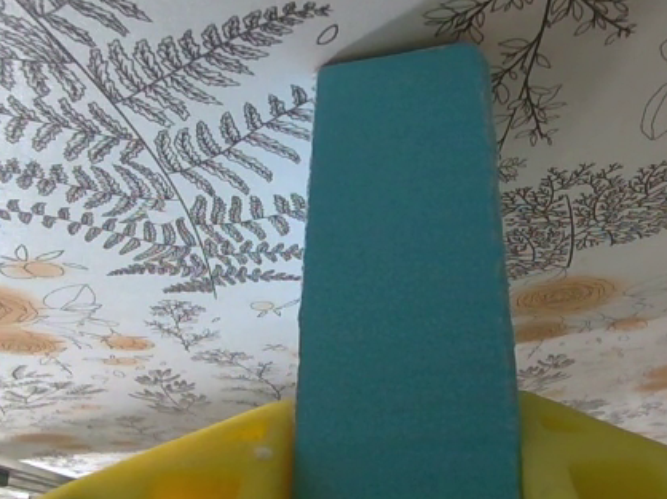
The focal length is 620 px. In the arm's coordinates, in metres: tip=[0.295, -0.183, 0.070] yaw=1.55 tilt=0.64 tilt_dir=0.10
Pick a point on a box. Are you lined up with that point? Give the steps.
Box: at (401, 295)
Where the gripper would land if lowered vertically: (371, 115)
Error right in the picture ≈ 0.002 m
Error up in the picture ≈ 0.018 m (measured in the arm's xy plane; from this camera angle, the point appears below the landing spot)
Picture right, in the arm's axes = (cos(yaw), sin(yaw)) = (cos(1.55), sin(1.55)) = (0.021, 1.000)
Picture up, in the arm's axes = (-sin(yaw), cos(yaw)) = (-1.000, 0.021)
Move = error right × picture right + error up × picture up = 0.002 × (0.021, 1.000) + 0.018 × (-1.000, 0.021) = (-0.018, 0.002) m
Target = tip + move = (0.295, -0.183) + (-0.018, 0.002) = (0.277, -0.181) m
Length of the move = √((-0.018)² + 0.002²) = 0.018 m
Lined up (within 0.02 m)? 0.018 < 0.02, so yes
